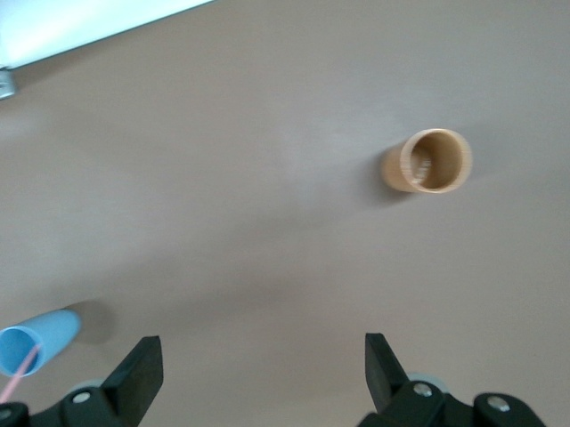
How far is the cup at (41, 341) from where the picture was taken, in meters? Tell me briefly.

Measured from the camera, the cup at (41, 341) is 0.502m away.

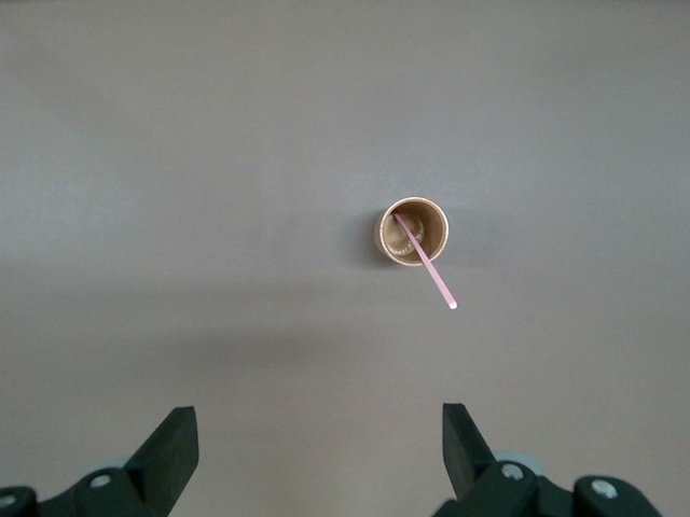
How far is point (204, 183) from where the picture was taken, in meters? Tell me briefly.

Measured from the camera, point (204, 183) is 0.611m away.

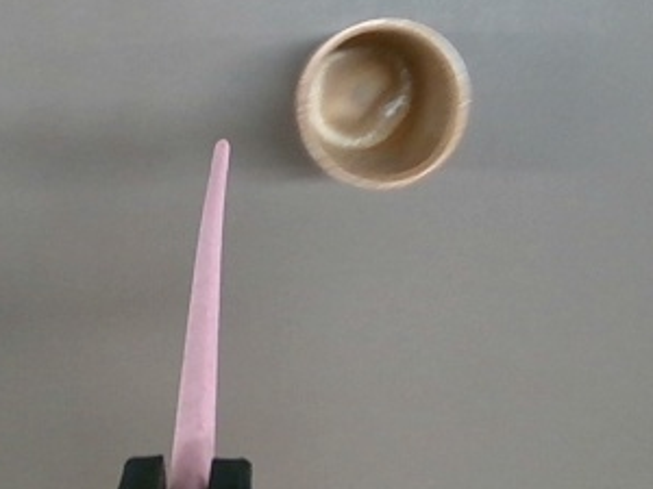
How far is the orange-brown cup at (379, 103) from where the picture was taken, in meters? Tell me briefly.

Measured from the camera, the orange-brown cup at (379, 103) is 0.520m away.

